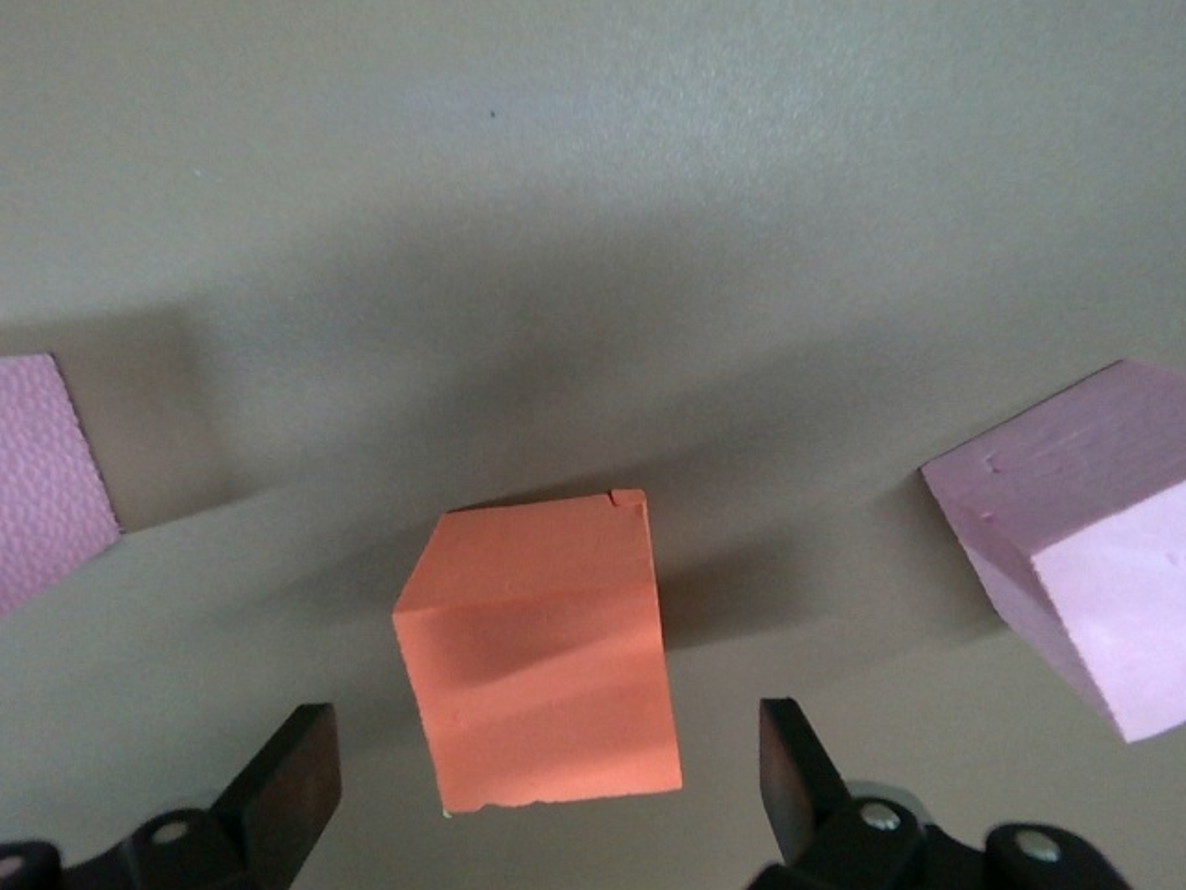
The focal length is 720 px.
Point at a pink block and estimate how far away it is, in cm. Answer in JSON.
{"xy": [56, 508], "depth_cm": 20.1}
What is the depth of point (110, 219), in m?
0.193
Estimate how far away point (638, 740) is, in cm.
17.4
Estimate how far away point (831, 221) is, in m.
0.188
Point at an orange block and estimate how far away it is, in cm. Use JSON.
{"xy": [529, 631], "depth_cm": 16.6}
